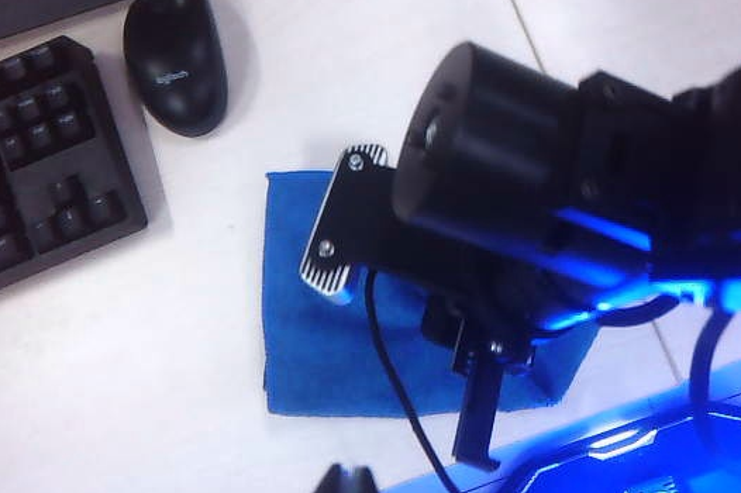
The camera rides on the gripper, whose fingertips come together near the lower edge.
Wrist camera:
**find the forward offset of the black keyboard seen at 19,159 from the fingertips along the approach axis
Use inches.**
12.0in

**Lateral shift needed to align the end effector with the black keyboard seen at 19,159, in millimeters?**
Left 242mm

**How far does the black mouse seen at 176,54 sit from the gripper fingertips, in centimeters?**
37.6cm

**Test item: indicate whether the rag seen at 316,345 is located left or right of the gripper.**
Left

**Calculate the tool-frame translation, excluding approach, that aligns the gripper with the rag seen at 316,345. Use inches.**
Left 2.0in, then down 6.9in

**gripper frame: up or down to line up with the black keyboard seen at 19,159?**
Down

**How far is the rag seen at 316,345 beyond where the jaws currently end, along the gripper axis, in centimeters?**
23.6cm

